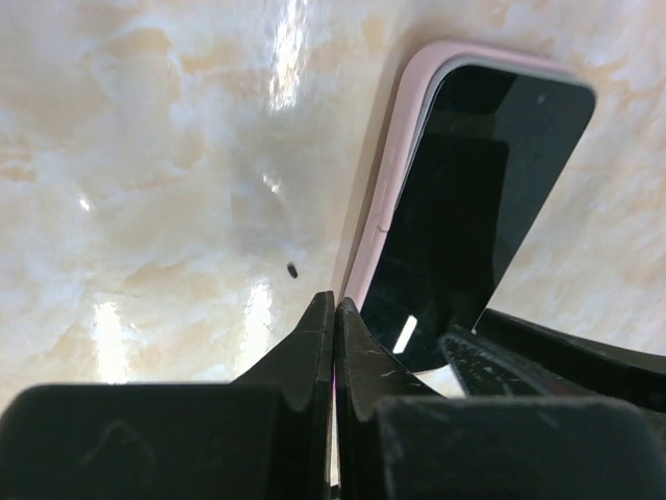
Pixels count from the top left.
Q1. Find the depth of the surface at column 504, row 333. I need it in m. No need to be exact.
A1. 0.21 m.

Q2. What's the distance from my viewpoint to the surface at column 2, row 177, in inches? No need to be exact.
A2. 4 in.

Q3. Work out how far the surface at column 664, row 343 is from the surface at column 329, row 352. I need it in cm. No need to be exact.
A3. 44 cm.

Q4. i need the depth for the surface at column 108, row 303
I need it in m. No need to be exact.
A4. 0.14 m.

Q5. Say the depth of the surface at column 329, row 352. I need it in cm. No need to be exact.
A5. 10 cm.

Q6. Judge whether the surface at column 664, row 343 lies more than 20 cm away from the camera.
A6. Yes.

